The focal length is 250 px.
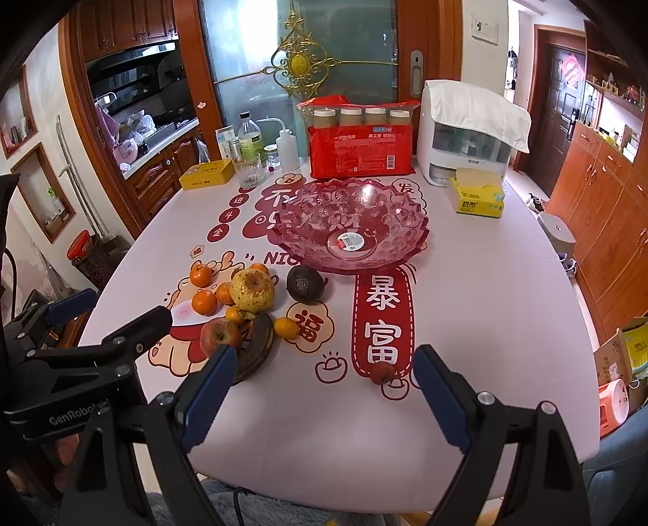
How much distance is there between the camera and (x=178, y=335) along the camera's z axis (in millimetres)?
376

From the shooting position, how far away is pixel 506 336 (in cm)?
32.8

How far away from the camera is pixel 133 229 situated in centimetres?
115.4

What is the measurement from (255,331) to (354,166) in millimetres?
500

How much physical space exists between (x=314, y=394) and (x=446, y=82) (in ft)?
2.346

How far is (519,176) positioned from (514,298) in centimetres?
294.8

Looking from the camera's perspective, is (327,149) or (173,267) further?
(327,149)

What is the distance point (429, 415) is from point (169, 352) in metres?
0.423

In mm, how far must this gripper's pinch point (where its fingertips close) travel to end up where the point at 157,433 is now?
94

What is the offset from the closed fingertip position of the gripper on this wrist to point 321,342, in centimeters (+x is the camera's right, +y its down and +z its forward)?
(-0.6, 5.8, 22.8)

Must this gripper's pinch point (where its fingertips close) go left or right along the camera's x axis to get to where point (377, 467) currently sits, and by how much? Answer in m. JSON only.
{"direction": "right", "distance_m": 0.065}

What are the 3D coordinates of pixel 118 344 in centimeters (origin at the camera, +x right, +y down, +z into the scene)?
(-9.6, 3.1, 8.3)

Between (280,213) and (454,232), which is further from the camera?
(454,232)

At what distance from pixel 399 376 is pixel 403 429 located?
75 millimetres

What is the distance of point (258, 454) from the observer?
0.842ft

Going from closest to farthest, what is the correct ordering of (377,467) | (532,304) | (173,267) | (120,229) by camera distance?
(377,467), (532,304), (173,267), (120,229)

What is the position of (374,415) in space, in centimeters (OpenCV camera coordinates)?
(6.5, 17.9, 28.4)

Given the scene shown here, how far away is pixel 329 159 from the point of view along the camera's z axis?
59.8 cm

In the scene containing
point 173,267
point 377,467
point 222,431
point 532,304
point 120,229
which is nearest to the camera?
point 377,467

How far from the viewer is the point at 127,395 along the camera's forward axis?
0.228 feet

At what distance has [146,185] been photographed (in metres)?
1.224

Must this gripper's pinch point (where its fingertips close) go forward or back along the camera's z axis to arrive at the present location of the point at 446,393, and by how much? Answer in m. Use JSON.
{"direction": "back", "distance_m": 0.047}

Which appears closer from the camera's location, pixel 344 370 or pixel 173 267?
pixel 344 370

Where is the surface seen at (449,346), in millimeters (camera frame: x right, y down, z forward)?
(189, 104, 332)

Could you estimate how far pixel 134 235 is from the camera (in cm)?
118.9

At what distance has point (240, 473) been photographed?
0.781 feet

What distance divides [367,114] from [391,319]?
51.4cm
